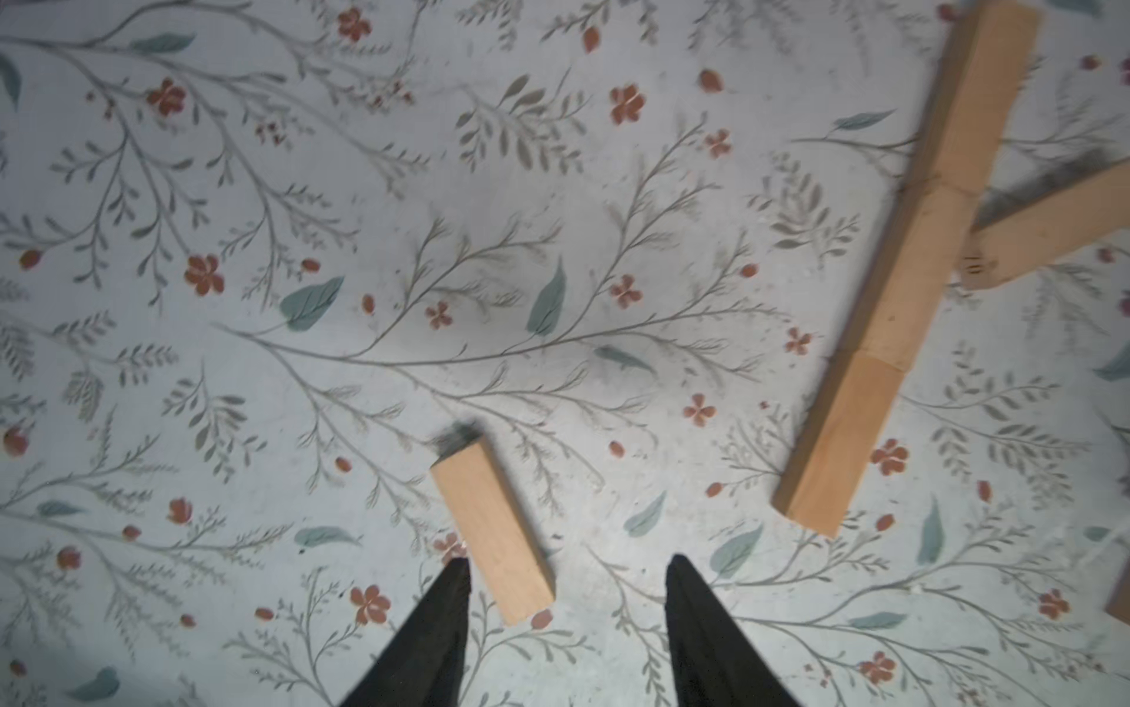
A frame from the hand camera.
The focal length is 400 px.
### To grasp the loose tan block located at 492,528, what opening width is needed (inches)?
about 1.1in

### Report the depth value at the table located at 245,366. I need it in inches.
about 7.2in

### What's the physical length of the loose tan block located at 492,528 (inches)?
about 3.0in

